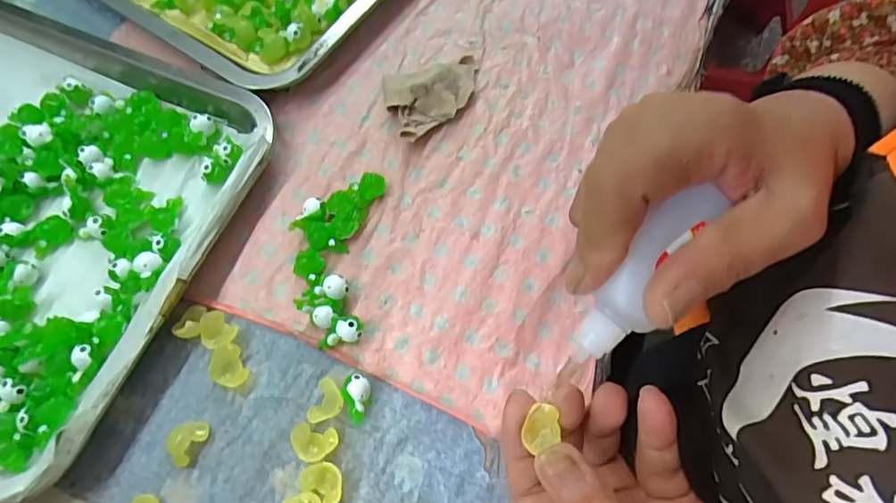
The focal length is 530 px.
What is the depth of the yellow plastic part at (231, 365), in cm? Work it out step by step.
Edge pixels: (230, 343), (230, 388)
True size ≈ 2.4 cm
Apparent size = 388 − 343 = 45 px
Depth = focal length × true size / apparent size = 530 × 2.4 / 45 = 28.3 cm
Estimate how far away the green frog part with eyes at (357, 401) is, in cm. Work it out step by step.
Edge pixels: (365, 376), (351, 419)
True size ≈ 2.4 cm
Apparent size = √((365 − 351)² + (419 − 376)²) = 45 px
Depth = focal length × true size / apparent size = 530 × 2.4 / 45 = 28.3 cm
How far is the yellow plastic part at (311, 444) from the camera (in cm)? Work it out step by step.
Edge pixels: (290, 442), (339, 442)
True size ≈ 2.5 cm
Apparent size = 339 − 290 = 49 px
Depth = focal length × true size / apparent size = 530 × 2.5 / 49 = 27.0 cm
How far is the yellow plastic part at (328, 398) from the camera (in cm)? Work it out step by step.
Edge pixels: (330, 377), (312, 424)
True size ≈ 2.7 cm
Apparent size = √((330 − 312)² + (424 − 377)²) = 50 px
Depth = focal length × true size / apparent size = 530 × 2.7 / 50 = 28.6 cm
